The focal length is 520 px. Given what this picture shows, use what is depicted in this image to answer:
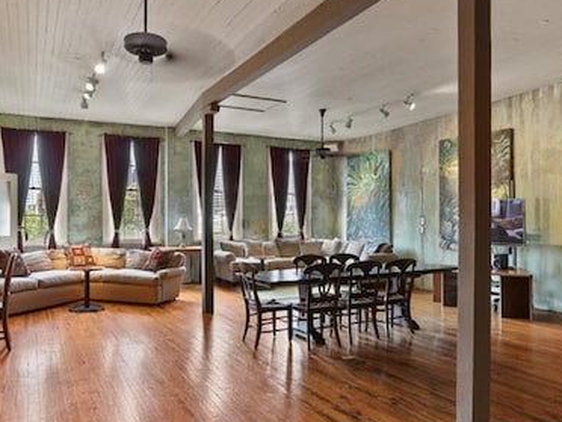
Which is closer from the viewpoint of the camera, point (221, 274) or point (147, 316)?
point (147, 316)

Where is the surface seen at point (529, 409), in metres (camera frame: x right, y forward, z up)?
(1.81, 3.62, -1.44)

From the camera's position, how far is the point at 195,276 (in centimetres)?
1111

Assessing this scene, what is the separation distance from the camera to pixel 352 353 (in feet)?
17.3

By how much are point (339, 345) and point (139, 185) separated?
6.56m

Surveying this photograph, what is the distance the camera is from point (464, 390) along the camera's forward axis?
3.02 m

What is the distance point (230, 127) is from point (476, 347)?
28.8ft

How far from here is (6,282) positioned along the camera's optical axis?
224 inches

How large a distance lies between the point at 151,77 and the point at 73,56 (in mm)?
1081

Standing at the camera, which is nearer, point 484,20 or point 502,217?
point 484,20

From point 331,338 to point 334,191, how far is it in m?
7.06

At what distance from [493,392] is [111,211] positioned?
27.7 feet

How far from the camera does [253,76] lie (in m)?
5.87

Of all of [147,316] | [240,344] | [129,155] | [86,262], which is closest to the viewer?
[240,344]

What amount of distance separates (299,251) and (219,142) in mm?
3008

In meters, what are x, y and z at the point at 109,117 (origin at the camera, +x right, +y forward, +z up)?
(-3.26, 10.10, 1.78)

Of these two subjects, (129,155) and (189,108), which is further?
(129,155)

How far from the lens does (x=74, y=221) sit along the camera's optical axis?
10.3 m

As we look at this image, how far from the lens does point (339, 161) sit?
12531 mm

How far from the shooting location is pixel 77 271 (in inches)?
340

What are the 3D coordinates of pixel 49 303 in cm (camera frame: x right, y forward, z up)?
(-355, 807, -142)

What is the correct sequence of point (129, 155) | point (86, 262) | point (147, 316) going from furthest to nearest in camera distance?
point (129, 155), point (86, 262), point (147, 316)

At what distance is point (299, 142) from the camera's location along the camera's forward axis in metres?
12.5
